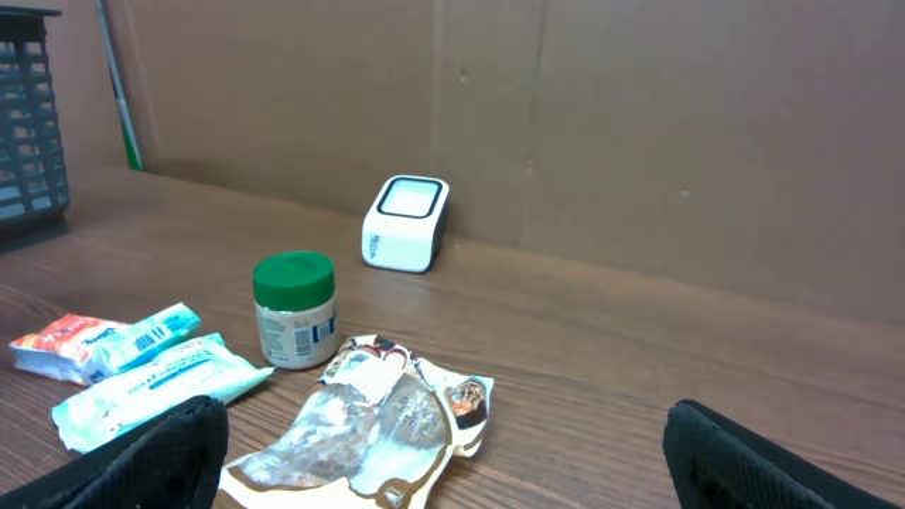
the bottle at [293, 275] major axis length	100 millimetres.
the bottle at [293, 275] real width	63 millimetres.
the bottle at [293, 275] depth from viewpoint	372 millimetres.
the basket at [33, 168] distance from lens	564 millimetres.
